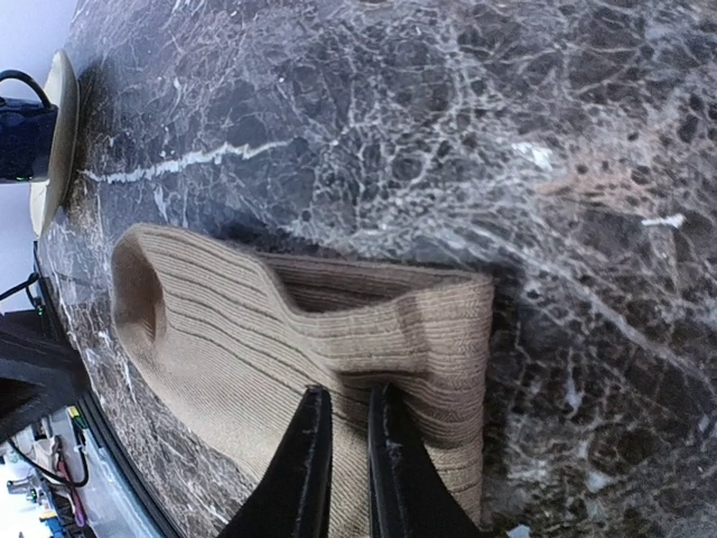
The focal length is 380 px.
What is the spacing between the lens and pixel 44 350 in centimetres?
10.2

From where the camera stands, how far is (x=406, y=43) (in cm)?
8.3

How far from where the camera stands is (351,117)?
95 mm

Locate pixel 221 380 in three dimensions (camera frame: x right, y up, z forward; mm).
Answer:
(-43, -38, 124)

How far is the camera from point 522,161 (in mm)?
70

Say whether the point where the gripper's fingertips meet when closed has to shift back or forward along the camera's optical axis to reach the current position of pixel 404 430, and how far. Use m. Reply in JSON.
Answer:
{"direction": "back", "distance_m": 0.020}

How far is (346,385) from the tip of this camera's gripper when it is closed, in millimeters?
8

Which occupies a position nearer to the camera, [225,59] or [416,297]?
[416,297]

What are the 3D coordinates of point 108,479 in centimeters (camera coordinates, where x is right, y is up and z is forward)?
(-23.7, -20.7, 29.0)

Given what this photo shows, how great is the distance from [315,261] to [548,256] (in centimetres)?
5.8

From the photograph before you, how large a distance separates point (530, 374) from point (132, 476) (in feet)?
1.011

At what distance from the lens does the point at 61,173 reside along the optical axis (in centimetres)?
26.3

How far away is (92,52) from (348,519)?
0.395m

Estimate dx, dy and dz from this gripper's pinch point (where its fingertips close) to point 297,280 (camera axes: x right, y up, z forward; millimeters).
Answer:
(-14, 27, 19)

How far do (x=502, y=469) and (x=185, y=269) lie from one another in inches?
4.53

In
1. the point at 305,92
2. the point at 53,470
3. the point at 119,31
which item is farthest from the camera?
the point at 53,470

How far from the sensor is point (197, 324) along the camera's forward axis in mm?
128

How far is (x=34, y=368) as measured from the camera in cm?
9.7

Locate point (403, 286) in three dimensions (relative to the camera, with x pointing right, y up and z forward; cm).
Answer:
(1.3, -0.4, 8.7)

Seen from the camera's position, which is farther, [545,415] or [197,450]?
[197,450]

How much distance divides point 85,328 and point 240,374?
247 mm

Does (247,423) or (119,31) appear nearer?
(247,423)

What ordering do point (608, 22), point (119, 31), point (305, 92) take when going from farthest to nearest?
1. point (119, 31)
2. point (305, 92)
3. point (608, 22)

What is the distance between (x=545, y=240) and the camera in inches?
2.70

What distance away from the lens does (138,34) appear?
0.187 metres

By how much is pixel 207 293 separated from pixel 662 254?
124 mm

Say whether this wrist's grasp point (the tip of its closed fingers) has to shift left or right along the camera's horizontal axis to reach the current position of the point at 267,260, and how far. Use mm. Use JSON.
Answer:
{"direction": "left", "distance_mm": 24}
